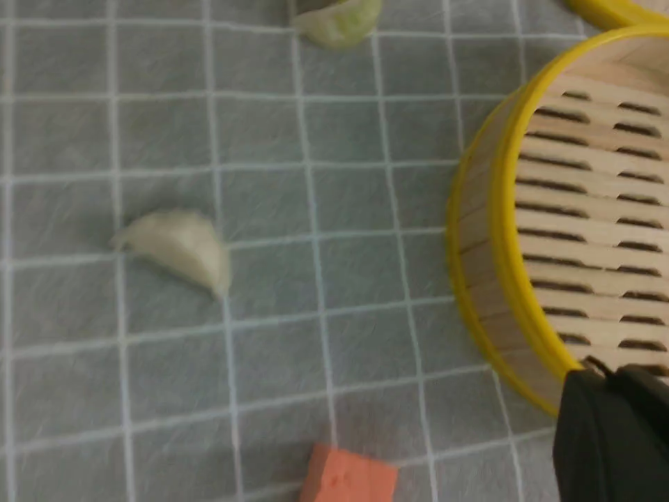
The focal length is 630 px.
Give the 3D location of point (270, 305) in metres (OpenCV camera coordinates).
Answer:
(-0.033, 0.029, 0.332)

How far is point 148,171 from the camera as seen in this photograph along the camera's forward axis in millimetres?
333

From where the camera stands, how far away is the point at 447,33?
15.67 inches

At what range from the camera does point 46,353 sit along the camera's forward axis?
0.302 m

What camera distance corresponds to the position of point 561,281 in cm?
34.0

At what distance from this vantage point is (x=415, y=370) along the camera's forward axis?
0.342 m

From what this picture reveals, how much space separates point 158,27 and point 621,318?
0.302 meters

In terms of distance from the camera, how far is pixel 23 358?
0.300 meters

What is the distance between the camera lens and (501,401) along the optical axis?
0.351 metres

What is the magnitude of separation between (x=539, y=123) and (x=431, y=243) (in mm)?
94

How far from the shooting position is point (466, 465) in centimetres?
33.8

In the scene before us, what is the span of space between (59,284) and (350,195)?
156 millimetres

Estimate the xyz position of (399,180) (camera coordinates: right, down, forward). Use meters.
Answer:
(0.038, -0.041, 0.367)

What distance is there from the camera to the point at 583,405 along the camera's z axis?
10.1 cm

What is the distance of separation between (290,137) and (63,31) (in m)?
0.129

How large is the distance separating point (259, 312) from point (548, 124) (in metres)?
0.199

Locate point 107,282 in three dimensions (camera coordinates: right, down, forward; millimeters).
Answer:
(-111, 16, 316)

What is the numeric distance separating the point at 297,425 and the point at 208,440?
0.044m
